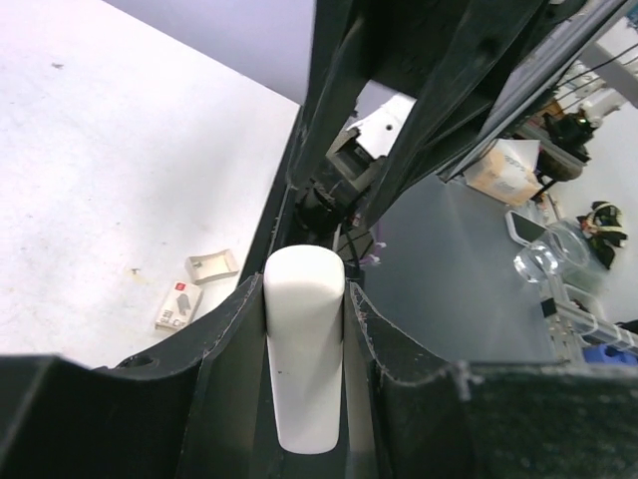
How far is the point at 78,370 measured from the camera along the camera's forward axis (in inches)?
1.31

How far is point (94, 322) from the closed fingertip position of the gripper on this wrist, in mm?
306

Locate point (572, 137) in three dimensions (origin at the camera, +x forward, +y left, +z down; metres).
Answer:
(1.188, -0.784, -0.327)

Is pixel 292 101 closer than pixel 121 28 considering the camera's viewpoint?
No

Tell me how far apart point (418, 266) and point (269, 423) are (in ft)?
1.903

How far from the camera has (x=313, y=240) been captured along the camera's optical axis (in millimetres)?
529

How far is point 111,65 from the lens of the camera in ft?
1.799

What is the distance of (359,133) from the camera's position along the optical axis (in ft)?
1.437

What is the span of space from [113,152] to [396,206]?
43.5 centimetres

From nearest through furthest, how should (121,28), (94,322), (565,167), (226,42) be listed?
1. (94,322)
2. (121,28)
3. (226,42)
4. (565,167)

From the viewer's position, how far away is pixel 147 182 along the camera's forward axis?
47.5cm

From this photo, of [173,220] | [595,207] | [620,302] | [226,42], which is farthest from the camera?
[595,207]

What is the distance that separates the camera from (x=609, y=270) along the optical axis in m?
2.099

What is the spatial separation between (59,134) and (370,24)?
0.436m

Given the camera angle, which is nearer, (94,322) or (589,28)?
(94,322)

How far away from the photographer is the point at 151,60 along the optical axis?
59.0 centimetres

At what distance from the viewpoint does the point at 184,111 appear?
565mm

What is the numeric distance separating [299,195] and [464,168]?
375 mm

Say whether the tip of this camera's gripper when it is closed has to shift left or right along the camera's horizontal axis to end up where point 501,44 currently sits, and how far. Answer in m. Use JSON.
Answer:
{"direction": "right", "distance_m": 0.068}

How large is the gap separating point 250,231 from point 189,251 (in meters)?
0.086

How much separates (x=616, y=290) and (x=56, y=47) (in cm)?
250.6

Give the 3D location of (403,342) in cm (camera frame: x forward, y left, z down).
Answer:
(8.5, -1.9, 2.1)

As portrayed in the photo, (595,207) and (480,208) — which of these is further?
(595,207)

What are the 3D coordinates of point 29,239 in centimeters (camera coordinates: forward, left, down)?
(38.1, 28.2, -0.5)

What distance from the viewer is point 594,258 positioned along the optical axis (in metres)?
2.110

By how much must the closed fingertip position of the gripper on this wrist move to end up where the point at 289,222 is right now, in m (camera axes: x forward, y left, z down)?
(0.382, 0.032, -0.047)

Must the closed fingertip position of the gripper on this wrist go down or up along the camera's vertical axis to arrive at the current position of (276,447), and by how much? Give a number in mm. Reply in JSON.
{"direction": "down", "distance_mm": 20}
